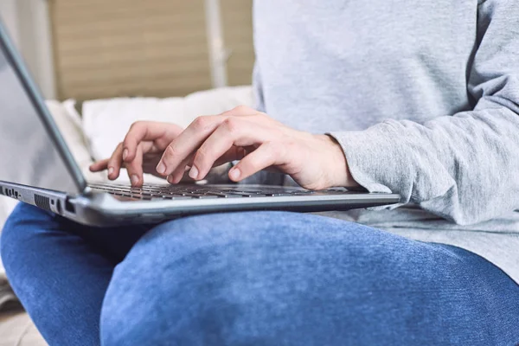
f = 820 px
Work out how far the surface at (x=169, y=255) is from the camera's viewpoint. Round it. Approximately 0.51 meters
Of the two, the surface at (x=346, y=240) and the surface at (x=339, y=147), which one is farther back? The surface at (x=339, y=147)
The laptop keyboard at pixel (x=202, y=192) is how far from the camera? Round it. Approximately 0.66 meters
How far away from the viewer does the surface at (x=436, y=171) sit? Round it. Approximately 0.66 meters
